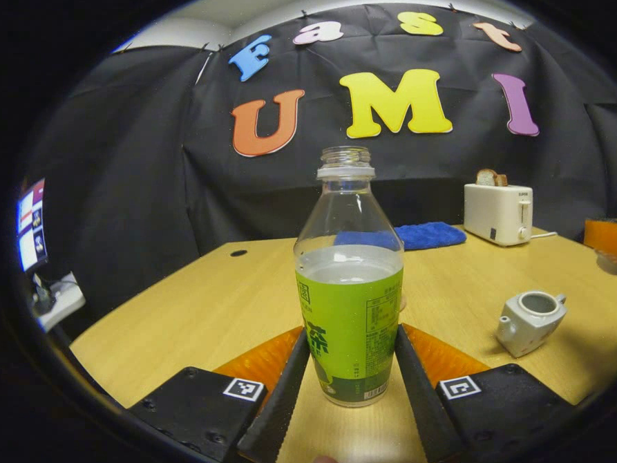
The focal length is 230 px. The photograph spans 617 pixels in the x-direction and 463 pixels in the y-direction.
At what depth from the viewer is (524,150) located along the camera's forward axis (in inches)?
16.37

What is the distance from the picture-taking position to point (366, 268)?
0.095 metres

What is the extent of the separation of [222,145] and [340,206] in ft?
2.612

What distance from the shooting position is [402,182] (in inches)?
22.15

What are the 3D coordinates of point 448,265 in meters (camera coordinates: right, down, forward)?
(0.253, 0.069, 0.341)

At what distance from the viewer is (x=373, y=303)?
0.095 meters

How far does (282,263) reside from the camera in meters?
0.496

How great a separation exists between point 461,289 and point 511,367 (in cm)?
24.7

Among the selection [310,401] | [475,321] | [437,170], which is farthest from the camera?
[437,170]

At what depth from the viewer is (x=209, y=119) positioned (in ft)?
2.382

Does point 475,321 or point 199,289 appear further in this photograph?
point 199,289

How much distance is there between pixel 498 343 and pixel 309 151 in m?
0.677

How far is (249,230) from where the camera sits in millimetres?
775

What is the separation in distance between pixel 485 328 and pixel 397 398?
13.5 cm

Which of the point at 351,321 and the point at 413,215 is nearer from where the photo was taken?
the point at 351,321

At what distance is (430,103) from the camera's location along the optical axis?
485 mm

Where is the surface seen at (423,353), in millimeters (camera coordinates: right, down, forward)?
(58, 75, 89)

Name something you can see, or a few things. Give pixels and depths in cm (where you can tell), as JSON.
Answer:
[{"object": "lit screen", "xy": [31, 225]}, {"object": "clear water bottle", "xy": [350, 318]}, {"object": "white teapot", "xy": [530, 322]}, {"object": "wooden table", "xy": [198, 318], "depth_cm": 28.7}, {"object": "teapot lid", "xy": [611, 262]}]
